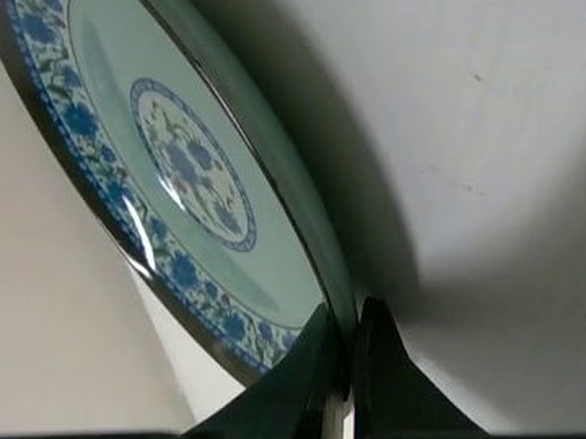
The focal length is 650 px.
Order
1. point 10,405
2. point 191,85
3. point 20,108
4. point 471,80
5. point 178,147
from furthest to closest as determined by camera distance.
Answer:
point 10,405, point 20,108, point 178,147, point 191,85, point 471,80

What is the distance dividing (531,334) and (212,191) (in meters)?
0.102

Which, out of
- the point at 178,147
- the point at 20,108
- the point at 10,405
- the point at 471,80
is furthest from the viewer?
the point at 10,405

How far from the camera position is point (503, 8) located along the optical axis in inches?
2.99

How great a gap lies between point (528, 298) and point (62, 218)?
1.029ft

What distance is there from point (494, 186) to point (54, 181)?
299 mm

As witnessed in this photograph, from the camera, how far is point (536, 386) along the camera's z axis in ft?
0.387

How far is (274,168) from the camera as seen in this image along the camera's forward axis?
4.63 inches

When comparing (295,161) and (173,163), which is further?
(173,163)

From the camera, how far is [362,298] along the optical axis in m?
0.151

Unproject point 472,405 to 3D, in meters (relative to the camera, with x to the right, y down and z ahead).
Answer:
(0.041, 0.043, 0.143)

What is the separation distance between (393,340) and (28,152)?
0.268 meters

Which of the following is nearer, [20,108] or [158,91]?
[158,91]

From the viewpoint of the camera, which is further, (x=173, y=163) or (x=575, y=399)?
(x=173, y=163)

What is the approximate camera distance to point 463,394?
0.144 m

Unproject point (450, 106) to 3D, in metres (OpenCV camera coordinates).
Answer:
(0.023, -0.017, 0.094)

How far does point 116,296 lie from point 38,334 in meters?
0.052

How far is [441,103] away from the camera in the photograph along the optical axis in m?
0.095

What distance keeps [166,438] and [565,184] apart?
68mm

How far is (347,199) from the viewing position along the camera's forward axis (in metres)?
0.135

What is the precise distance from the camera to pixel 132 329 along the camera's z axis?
48.5 centimetres

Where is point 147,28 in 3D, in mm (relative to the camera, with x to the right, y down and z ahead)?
(-34, -45, 157)

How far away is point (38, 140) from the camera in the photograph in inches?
13.03
